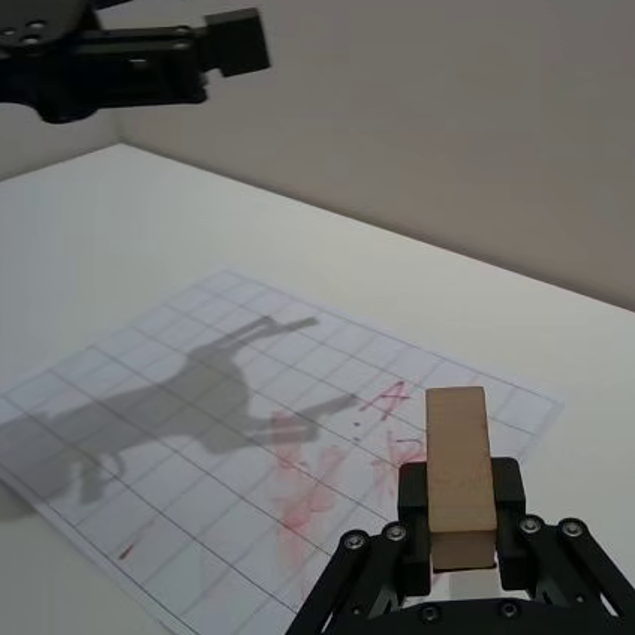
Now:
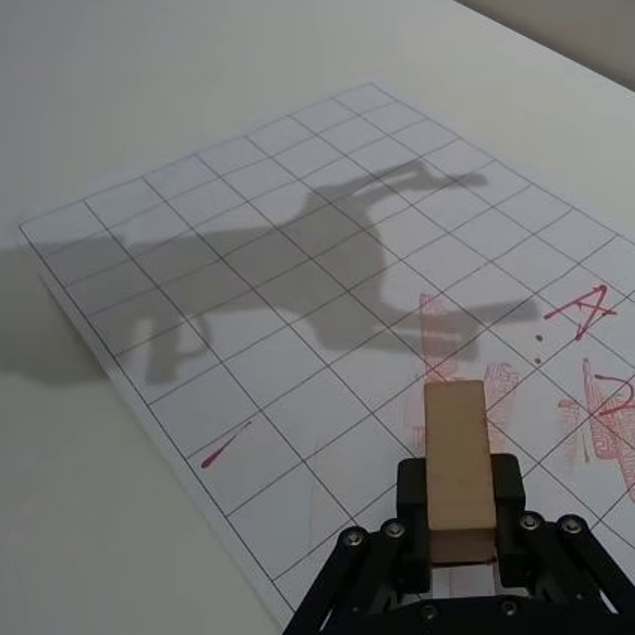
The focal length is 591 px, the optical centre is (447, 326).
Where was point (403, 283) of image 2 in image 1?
[260, 405]
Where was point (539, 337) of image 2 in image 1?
[357, 424]
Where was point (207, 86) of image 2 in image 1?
[98, 293]
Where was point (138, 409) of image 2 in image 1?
[65, 534]
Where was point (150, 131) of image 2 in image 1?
[54, 333]
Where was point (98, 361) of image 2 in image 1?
[29, 503]
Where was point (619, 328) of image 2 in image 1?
[411, 407]
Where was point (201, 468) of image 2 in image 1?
[119, 560]
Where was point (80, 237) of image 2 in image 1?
[3, 421]
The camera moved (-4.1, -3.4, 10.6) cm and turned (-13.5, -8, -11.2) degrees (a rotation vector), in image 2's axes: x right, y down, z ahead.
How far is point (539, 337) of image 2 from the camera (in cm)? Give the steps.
Match in image 1: (357, 424)
Lens distortion: small
Corrected for the turn = (357, 424) rotated by (13.5, 8, 11.2) degrees = (437, 273)
Shift in x = 437 - 539 = -102 px
Pixels from centre = 437 - 447 = -10 px
Depth = (focal length · move right - pixels from centre · move ahead) / shift = (591 · (-4.1) - (-10) · 10.6) / (-102) = (-2423.1 - (-106)) / (-102) = -2317.1 / (-102) = 22.7 cm
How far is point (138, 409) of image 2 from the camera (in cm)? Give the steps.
Match in image 1: (65, 534)
Lens distortion: too large to triangulate
Depth by eye ≈ 21.2 cm
